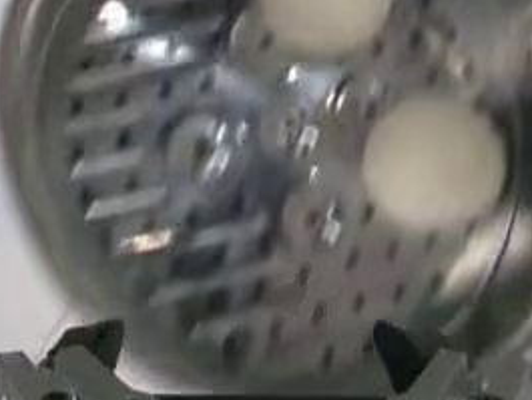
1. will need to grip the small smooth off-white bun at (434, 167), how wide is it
0.071 m
